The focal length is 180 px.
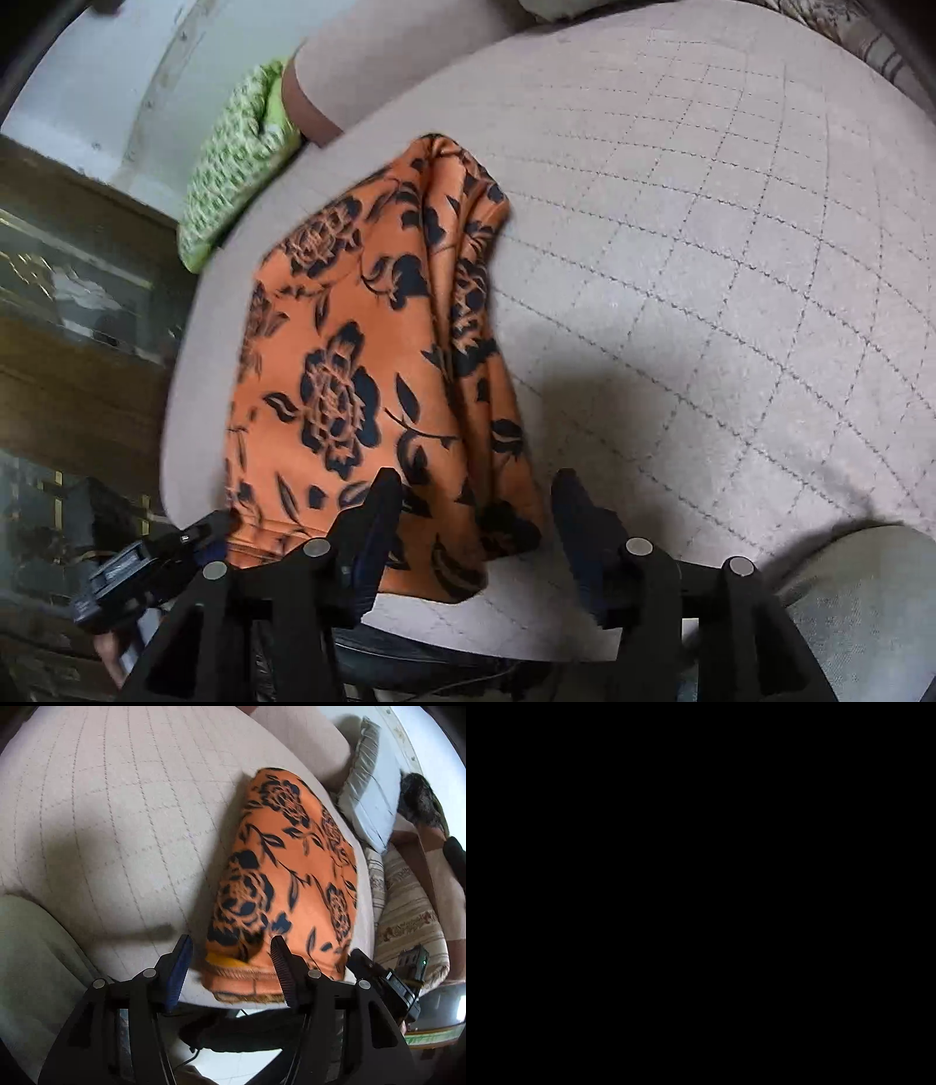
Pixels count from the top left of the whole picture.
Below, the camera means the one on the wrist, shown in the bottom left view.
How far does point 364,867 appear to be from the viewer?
1.841 feet

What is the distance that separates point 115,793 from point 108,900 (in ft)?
0.333

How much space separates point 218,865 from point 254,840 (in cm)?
4.7

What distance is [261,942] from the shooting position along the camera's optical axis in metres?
0.134

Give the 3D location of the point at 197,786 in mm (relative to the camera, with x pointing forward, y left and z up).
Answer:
(179, 38, 130)

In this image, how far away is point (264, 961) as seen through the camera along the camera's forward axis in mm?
131

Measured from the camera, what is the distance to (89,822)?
0.354 feet

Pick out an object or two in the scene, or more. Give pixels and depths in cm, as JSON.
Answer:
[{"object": "quilted beige cushion", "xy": [116, 822], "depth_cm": 12.3}]

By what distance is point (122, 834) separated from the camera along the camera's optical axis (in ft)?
0.414

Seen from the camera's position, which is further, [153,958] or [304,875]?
[304,875]

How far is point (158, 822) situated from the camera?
0.483 feet

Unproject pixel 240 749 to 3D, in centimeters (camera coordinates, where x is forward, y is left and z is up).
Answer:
(25.4, -2.0, 27.8)

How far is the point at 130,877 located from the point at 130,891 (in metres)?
0.012

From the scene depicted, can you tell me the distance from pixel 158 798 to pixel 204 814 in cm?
5.2

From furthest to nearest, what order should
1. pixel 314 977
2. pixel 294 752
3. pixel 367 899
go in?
pixel 367 899 → pixel 294 752 → pixel 314 977

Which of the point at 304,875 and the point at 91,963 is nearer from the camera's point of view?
the point at 91,963

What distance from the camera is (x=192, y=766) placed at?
18.1 cm

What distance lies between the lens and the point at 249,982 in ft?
0.427
